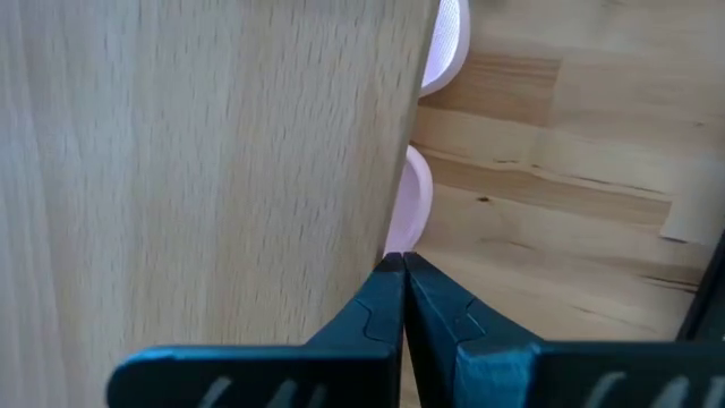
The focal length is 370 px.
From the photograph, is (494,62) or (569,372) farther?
(494,62)

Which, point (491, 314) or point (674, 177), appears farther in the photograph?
point (674, 177)

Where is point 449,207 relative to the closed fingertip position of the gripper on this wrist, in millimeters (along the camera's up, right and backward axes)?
(16, 39, -118)

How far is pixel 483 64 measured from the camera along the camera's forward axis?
0.21 metres

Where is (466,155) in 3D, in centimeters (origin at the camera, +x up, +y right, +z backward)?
(2.9, 5.8, -21.9)

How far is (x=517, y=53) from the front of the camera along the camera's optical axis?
0.661ft

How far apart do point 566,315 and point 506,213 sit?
72 millimetres

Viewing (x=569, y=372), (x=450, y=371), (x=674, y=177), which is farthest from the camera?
(x=674, y=177)

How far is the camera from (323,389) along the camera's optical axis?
0.04 m

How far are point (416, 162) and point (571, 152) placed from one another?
8.6 cm

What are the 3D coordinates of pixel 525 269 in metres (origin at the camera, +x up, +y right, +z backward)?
(-0.039, 0.094, -0.222)

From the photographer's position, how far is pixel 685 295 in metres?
0.20

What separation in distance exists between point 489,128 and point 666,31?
0.309 feet

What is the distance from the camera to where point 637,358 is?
0.04 m

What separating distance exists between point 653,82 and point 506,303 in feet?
0.47

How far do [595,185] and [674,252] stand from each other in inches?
2.17

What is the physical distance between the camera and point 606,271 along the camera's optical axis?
8.26 inches

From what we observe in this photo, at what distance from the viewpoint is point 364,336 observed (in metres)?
0.06

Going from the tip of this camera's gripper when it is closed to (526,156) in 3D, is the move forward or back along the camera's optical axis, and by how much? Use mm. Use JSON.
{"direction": "forward", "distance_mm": 101}

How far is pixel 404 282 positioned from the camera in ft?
0.28

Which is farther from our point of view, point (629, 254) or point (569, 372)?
point (629, 254)

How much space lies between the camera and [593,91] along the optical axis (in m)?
0.20

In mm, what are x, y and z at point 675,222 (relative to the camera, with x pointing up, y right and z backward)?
(-10, 165, -196)

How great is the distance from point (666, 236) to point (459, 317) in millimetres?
196

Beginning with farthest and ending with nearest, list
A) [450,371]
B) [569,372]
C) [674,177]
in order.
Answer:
1. [674,177]
2. [450,371]
3. [569,372]

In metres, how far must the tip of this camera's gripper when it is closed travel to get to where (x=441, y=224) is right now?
0.13

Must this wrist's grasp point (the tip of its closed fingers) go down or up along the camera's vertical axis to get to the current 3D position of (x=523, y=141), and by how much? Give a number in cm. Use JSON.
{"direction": "up", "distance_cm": 5.4}
